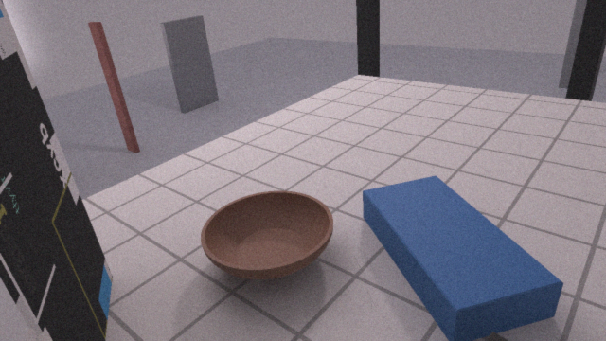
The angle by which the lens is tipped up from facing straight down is 63°.
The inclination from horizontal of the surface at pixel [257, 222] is 35°.
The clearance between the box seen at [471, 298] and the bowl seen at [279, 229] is 0.030 m.
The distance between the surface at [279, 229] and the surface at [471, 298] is 0.141 m.
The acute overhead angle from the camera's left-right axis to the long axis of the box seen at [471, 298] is 76°.
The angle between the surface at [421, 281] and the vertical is 0°.
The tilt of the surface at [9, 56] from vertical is 0°.
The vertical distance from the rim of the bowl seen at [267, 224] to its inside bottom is 0.020 m.
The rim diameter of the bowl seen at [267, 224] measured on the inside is 0.082 m.
